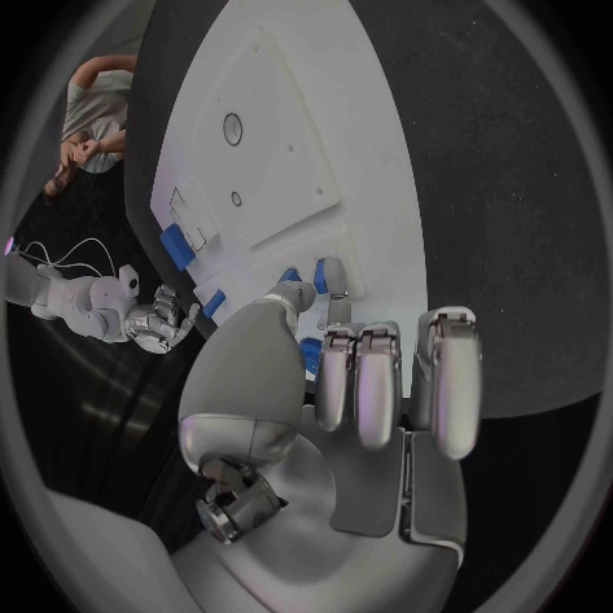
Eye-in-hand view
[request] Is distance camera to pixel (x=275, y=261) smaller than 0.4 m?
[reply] Yes.
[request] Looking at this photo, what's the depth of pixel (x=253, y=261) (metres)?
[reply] 0.189 m.
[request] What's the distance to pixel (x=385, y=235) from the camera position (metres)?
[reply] 0.109 m.
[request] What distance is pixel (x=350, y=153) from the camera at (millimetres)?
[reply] 89 mm.
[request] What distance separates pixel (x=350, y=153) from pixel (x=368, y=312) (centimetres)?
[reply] 11.0 cm.
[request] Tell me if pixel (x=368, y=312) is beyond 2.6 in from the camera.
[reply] Yes.
